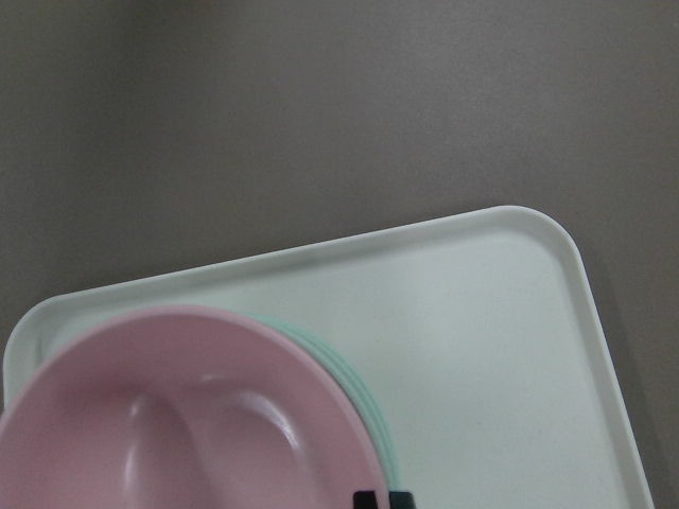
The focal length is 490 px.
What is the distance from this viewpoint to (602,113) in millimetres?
270

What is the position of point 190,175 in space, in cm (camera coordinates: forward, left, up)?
(28.6, 8.7, 4.5)

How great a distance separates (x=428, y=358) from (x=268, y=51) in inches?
8.00

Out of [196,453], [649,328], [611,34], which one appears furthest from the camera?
[611,34]

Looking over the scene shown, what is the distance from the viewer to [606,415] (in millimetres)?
239

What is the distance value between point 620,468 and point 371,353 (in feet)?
0.428

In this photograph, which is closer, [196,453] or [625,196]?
[196,453]

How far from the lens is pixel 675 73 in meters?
0.270

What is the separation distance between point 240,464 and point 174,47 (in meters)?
0.246

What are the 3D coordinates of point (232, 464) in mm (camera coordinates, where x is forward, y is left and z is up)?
(220, 48, -96)

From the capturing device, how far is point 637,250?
0.253 metres

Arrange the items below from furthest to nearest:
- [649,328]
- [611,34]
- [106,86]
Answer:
[106,86] → [611,34] → [649,328]

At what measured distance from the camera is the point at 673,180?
25.9 cm

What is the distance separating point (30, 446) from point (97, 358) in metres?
0.040

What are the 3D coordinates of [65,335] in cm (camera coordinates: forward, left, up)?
(27.2, 15.3, -4.6)

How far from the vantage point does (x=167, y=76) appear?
11.84 inches

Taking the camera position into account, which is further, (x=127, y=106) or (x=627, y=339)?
(x=127, y=106)

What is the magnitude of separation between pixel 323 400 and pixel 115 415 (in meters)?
0.089

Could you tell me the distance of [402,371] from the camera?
0.252 meters

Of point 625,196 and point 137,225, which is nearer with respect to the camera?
point 625,196

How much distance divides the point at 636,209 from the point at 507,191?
0.066 meters

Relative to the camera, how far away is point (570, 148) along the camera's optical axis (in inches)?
10.54

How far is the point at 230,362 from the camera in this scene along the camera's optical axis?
8.08 inches
